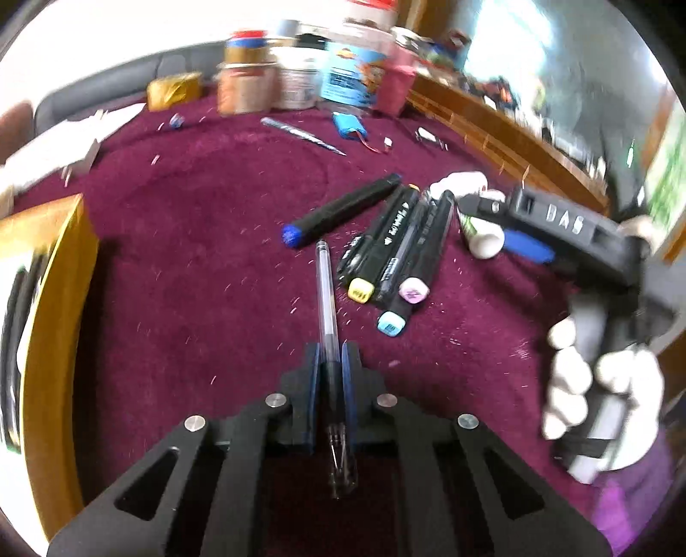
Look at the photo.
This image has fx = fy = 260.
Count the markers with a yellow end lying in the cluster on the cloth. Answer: There is one marker with a yellow end.
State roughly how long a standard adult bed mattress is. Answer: A standard adult mattress is roughly 2 metres long.
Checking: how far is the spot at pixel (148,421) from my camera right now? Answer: around 8.7 centimetres
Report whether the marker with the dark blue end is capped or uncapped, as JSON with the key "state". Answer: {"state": "capped"}
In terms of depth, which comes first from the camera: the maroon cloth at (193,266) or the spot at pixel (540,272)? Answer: the maroon cloth at (193,266)
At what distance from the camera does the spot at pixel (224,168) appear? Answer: around 21.4 centimetres
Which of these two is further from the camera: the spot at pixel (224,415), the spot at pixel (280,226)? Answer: the spot at pixel (280,226)
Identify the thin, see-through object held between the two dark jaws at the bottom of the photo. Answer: It is a pen with a clear barrel.
